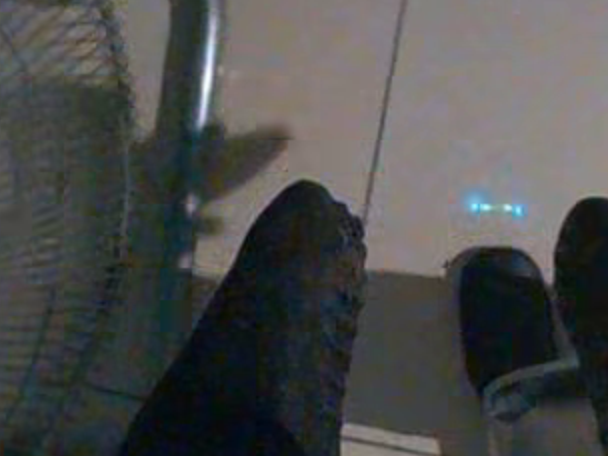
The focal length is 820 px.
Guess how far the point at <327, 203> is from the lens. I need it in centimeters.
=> 9.7 cm
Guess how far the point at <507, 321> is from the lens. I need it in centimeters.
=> 58.4 cm
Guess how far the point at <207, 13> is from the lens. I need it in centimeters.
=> 59.3 cm
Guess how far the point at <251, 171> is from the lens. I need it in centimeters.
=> 62.8 cm
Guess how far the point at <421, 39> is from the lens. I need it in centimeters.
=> 59.0 cm
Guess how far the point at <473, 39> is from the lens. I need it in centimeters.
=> 58.3 cm
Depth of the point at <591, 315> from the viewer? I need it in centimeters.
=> 8.3 cm
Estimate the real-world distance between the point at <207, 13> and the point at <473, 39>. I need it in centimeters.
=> 19.6 cm
